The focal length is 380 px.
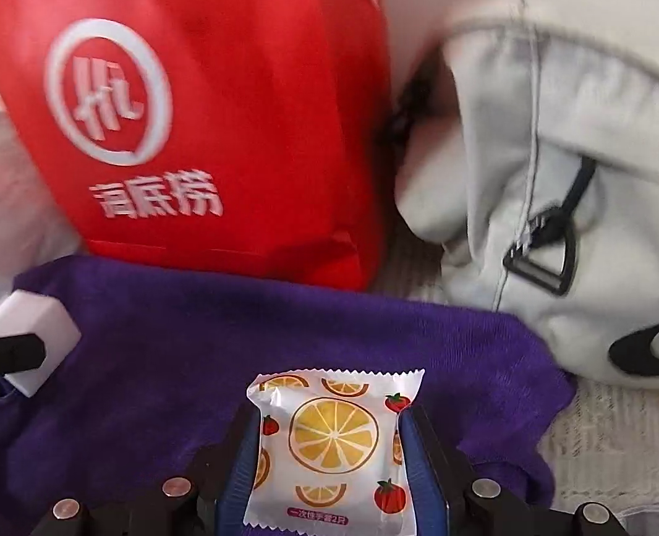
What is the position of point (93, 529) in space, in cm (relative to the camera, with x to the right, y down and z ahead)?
(-5.1, 5.3, 5.5)

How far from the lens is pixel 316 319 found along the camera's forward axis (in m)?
0.20

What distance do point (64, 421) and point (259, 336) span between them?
149 millimetres

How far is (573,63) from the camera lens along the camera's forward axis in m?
0.11

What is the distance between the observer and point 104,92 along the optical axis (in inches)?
5.86

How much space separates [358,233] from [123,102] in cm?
13.6

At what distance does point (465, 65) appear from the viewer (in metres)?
0.13

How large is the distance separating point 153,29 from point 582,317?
0.22m

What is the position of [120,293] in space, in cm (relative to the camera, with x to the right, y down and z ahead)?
(-14.7, 1.4, 24.0)

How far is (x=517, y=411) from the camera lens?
0.14 m

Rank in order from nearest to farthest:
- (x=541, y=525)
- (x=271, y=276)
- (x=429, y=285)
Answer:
1. (x=541, y=525)
2. (x=271, y=276)
3. (x=429, y=285)

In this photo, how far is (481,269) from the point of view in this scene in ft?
0.57

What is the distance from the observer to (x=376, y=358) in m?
0.19

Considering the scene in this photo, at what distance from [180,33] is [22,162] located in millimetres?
240

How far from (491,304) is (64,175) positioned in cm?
26.8

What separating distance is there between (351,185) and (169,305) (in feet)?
0.46

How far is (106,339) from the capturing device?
23.3 cm

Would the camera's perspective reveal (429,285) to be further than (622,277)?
Yes

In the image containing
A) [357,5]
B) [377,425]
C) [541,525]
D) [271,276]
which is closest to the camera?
[541,525]

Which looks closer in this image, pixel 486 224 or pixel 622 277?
pixel 622 277

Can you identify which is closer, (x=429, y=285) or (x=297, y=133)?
(x=297, y=133)

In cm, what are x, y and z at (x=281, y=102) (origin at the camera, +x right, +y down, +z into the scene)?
(-1.9, -6.7, 14.2)

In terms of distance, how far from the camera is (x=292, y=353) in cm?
20.4
